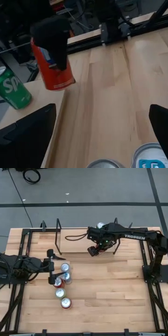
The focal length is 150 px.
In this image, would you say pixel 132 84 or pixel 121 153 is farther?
pixel 132 84

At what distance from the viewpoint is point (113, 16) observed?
0.577 metres

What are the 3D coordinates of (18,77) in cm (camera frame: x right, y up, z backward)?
(-112.7, 11.7, -266.9)

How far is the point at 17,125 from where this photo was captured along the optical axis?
72 millimetres

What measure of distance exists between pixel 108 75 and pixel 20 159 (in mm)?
449

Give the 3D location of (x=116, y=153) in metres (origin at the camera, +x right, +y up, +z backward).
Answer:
(0.067, -0.143, -0.307)

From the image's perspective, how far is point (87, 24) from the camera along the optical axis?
118.56 inches

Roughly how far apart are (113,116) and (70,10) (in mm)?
3321

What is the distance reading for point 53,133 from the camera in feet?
1.147

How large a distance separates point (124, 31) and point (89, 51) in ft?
0.548

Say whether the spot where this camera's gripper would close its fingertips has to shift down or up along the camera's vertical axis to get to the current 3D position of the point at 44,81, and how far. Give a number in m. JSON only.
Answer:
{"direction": "up", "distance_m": 0.025}

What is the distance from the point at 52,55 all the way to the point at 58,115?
0.564 feet

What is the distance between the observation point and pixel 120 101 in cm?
40.0

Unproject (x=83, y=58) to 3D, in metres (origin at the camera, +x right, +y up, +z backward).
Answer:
(-0.002, 0.107, -0.639)

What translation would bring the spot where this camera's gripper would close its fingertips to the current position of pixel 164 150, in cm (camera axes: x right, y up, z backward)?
(3.3, -2.0, 2.1)

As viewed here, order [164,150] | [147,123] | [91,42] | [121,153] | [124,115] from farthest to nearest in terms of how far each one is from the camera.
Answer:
[91,42] → [124,115] → [147,123] → [121,153] → [164,150]

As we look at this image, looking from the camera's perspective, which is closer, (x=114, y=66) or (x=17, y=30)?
(x=17, y=30)

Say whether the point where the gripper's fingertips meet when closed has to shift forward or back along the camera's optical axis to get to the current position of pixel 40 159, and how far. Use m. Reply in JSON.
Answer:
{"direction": "back", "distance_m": 0.026}

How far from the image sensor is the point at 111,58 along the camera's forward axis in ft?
1.847

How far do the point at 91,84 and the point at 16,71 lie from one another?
2722 millimetres

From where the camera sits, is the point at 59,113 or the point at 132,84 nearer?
the point at 59,113

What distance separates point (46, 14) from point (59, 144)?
0.289 meters

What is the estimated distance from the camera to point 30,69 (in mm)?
709

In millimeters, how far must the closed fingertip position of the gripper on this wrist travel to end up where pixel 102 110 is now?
299

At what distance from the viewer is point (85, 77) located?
537 mm

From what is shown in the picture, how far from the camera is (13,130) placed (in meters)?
0.067

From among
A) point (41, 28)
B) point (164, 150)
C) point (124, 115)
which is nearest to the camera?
point (164, 150)
